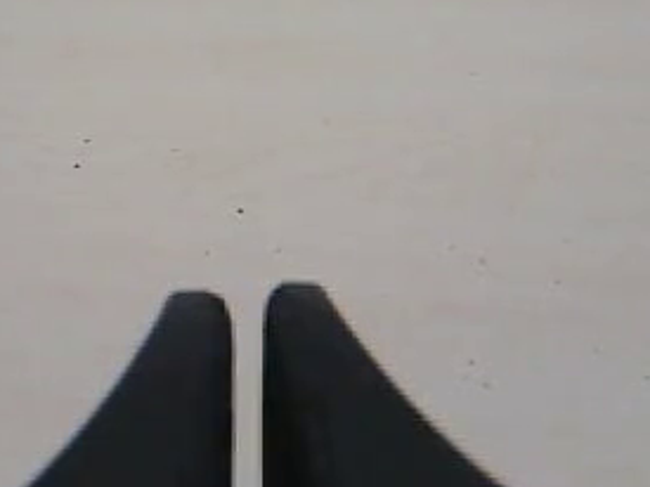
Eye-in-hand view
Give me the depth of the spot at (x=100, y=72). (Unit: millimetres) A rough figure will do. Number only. 473
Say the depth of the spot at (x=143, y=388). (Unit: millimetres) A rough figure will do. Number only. 93
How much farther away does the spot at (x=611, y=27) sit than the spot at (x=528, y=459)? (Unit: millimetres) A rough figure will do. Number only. 172
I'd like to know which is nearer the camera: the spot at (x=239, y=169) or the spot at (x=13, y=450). spot at (x=13, y=450)
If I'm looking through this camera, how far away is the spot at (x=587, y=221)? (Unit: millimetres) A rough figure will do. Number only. 416
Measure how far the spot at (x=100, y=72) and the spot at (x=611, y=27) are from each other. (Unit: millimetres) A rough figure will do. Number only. 220
